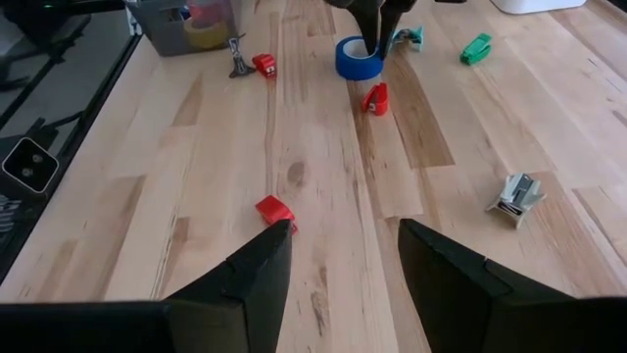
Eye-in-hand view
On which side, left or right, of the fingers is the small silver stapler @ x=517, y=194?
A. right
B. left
A.
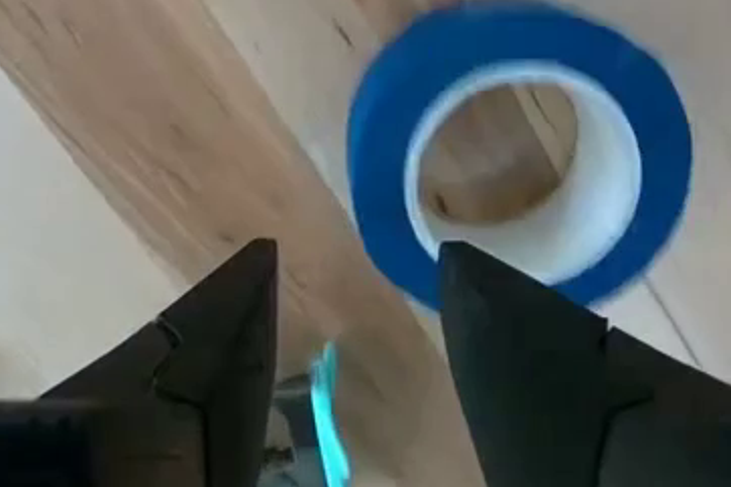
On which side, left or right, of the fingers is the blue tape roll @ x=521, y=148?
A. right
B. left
A.
